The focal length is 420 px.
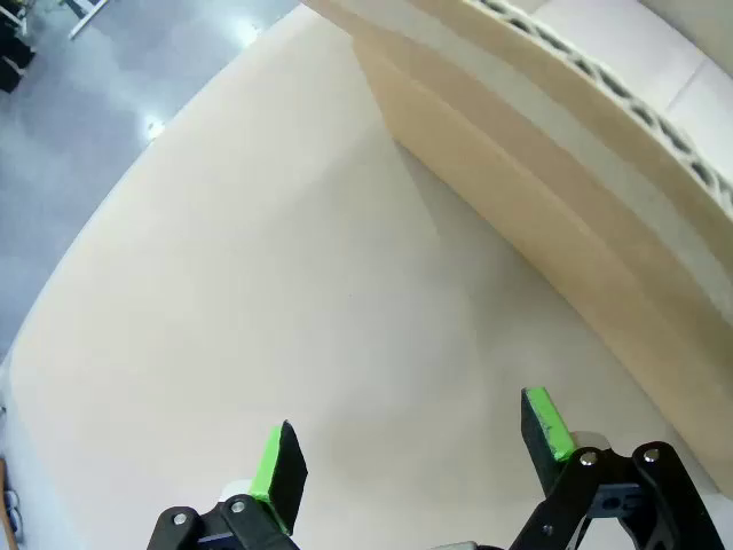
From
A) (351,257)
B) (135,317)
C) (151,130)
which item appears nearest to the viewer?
(351,257)

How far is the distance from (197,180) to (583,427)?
32.4 cm

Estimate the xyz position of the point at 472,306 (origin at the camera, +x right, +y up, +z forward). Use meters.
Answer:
(0.064, -0.016, 0.242)

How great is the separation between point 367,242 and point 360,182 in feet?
0.135

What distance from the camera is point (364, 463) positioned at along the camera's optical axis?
0.243 meters

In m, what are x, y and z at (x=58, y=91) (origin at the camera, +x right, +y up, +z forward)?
(-1.807, 1.116, 1.791)

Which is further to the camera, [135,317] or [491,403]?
[135,317]

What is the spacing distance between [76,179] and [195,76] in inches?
30.03

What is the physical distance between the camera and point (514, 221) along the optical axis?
0.205m

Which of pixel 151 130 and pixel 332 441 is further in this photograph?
pixel 151 130

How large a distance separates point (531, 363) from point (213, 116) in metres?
0.300

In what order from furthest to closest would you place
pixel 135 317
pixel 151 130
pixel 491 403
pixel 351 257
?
pixel 151 130 > pixel 135 317 > pixel 351 257 > pixel 491 403

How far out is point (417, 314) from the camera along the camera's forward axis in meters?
0.249

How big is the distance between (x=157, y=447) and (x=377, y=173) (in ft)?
0.868

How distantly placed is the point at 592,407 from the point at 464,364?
8.5 cm

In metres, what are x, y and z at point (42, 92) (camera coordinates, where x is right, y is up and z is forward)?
(-2.030, 1.184, 1.852)

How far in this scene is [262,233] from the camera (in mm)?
282

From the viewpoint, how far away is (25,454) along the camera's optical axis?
32.4 cm

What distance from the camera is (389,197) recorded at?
263 mm

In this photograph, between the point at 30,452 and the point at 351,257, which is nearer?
the point at 351,257

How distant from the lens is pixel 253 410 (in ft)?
0.870

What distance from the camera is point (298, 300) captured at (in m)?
0.268

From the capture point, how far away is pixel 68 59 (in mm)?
1834
